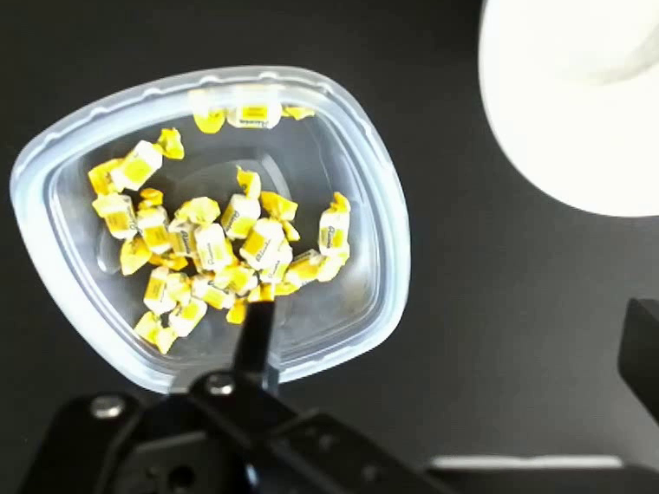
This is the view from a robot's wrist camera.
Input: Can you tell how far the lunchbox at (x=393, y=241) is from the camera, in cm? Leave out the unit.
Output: 31.7
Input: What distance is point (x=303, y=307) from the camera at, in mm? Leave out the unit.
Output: 388
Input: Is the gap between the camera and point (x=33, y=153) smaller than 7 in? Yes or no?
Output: No.
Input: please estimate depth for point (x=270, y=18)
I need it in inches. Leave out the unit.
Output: 11.7
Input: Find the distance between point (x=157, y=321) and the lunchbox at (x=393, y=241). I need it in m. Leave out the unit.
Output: 0.145
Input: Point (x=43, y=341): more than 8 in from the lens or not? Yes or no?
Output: Yes.
